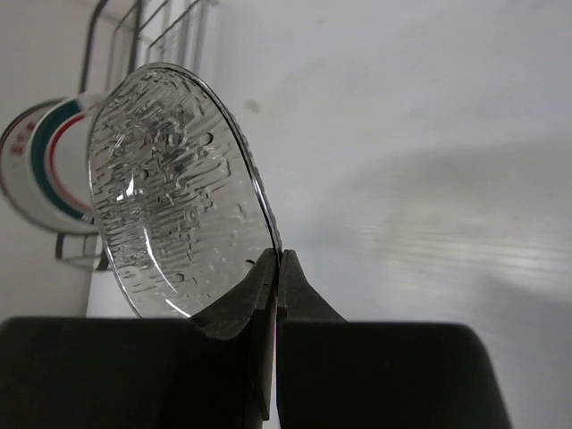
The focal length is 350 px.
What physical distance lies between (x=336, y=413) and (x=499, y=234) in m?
0.199

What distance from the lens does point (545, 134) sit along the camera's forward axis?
0.185 m

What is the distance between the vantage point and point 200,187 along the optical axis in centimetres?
17.1

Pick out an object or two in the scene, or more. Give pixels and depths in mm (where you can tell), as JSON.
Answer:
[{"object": "teal-ringed plate", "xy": [44, 164], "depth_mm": 421}, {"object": "clear plate", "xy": [170, 189]}]

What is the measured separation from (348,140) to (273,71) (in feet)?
0.470

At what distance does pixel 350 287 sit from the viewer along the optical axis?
0.264 metres

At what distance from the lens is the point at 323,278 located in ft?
0.930

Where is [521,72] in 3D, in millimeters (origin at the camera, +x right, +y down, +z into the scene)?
(129, -79, 197)

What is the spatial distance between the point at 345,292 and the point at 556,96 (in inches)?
7.03

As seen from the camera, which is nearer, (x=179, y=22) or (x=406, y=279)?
(x=406, y=279)

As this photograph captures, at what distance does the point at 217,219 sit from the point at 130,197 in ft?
0.202

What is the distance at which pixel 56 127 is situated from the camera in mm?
429

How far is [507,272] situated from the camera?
0.189 m

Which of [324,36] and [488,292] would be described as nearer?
[488,292]

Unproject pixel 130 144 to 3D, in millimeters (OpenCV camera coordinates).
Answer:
(-87, -36, 186)

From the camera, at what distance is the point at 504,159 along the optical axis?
0.648ft

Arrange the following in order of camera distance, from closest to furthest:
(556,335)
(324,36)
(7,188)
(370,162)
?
(556,335)
(370,162)
(324,36)
(7,188)

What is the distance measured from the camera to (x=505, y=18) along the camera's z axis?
20.8 centimetres
